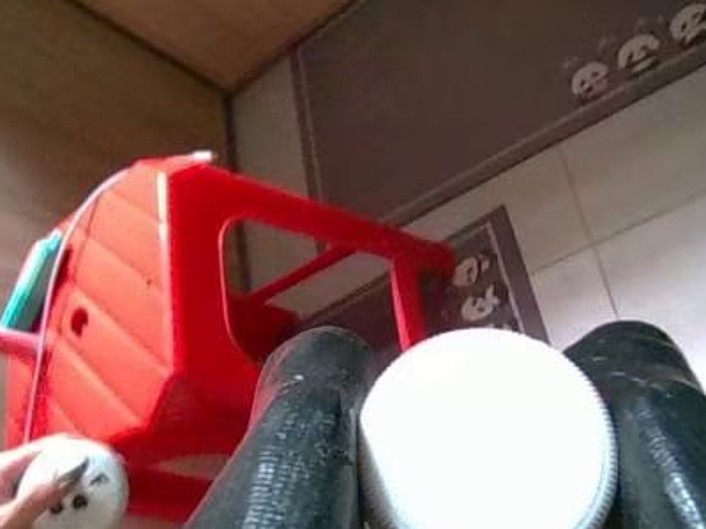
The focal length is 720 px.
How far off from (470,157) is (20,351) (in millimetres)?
656

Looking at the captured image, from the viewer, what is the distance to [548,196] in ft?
3.195

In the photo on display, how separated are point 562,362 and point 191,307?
1.997 feet

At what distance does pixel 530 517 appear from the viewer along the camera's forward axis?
0.067 meters

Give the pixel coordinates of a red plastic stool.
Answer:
(149,327)

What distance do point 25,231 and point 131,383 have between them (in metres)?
0.499

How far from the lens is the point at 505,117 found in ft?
3.477

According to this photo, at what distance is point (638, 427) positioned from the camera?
0.226ft

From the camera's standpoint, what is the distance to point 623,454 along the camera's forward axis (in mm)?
69

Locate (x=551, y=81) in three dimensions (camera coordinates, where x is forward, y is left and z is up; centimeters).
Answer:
(102.6, -28.5, 26.1)

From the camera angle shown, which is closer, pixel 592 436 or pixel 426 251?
pixel 592 436

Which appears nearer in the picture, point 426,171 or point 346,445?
point 346,445

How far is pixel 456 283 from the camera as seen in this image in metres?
1.015

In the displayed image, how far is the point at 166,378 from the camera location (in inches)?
24.46

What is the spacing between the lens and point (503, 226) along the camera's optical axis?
989 millimetres

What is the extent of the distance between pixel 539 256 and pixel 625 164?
161 millimetres

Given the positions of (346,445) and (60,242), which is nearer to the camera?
(346,445)

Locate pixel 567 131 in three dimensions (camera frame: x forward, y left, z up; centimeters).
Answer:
(98.3, -29.6, 18.4)

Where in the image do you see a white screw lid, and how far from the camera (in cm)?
[488, 459], 7.1 cm
